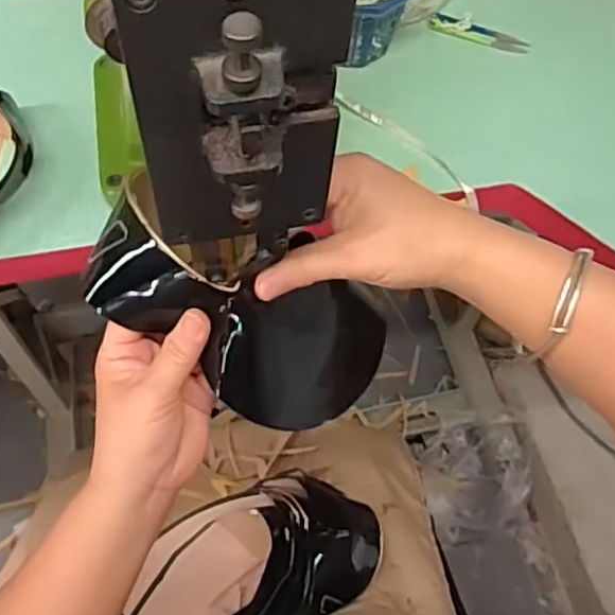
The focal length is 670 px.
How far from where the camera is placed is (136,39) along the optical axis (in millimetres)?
199

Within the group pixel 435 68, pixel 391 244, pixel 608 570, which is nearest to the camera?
pixel 391 244

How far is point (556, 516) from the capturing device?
111.1cm

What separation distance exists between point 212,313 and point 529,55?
50.4 centimetres

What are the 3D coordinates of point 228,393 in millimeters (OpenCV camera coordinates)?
(-44, 48, 371)

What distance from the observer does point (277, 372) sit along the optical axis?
0.379 meters

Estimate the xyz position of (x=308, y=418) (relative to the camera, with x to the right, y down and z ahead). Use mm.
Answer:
(-1, 62, 383)

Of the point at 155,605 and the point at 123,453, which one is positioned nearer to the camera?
the point at 123,453

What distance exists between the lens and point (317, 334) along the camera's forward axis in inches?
15.23

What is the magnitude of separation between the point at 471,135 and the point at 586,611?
2.568 feet

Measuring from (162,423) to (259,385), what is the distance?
5.7cm

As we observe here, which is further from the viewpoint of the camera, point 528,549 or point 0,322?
point 528,549

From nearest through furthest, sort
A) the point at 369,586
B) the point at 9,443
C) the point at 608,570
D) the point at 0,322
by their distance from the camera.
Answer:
1. the point at 369,586
2. the point at 0,322
3. the point at 608,570
4. the point at 9,443

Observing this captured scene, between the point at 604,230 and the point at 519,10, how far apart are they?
11.06 inches

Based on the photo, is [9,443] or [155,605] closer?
[155,605]

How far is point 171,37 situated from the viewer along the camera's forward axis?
7.95 inches

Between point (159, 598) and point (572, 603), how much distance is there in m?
0.751

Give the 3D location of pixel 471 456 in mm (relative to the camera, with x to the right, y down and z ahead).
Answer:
(277, 253, 1193)

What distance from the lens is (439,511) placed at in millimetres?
1104

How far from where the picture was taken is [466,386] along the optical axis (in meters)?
1.245

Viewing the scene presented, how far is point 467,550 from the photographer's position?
1174 mm

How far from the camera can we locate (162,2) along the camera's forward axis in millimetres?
191

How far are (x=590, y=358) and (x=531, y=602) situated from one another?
3.043ft
